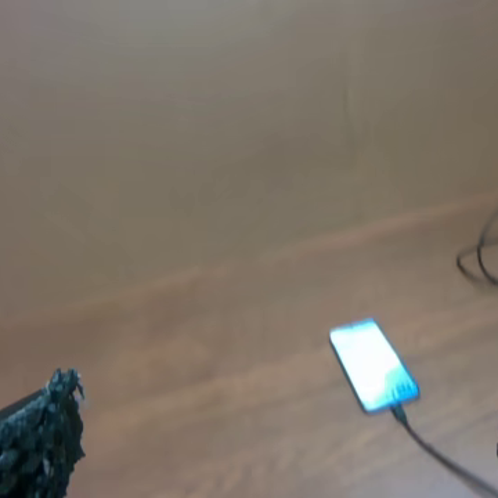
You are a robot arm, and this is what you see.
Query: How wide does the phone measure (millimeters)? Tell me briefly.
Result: A grasp on the phone requires a jaw opening of about 72 mm.
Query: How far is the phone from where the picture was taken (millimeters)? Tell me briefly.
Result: In this image, the depth of the phone is roughly 579 mm.
